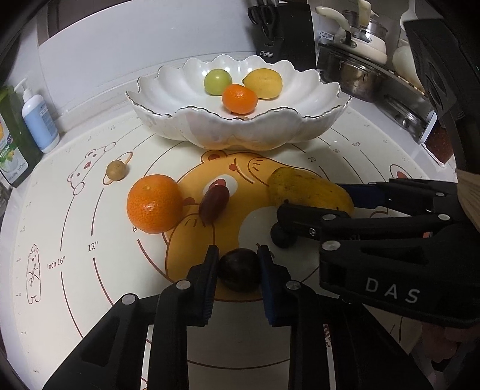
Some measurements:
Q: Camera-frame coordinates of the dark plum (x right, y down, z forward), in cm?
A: (0.1, 4.0, 10.5)
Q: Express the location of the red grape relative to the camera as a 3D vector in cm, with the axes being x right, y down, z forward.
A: (-1.7, -0.1, 14.0)
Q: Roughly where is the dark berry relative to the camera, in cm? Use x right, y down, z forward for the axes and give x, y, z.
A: (3.2, 2.4, 12.9)
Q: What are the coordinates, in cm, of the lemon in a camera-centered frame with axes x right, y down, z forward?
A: (4.0, -18.3, 23.4)
